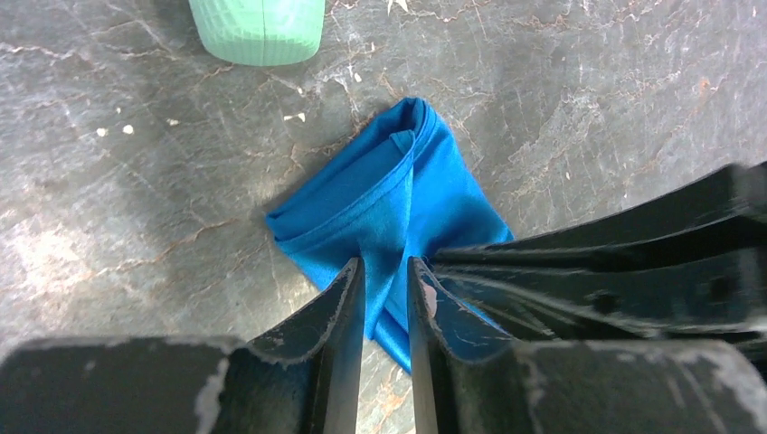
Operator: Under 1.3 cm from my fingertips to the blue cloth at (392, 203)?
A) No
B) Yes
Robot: A) No
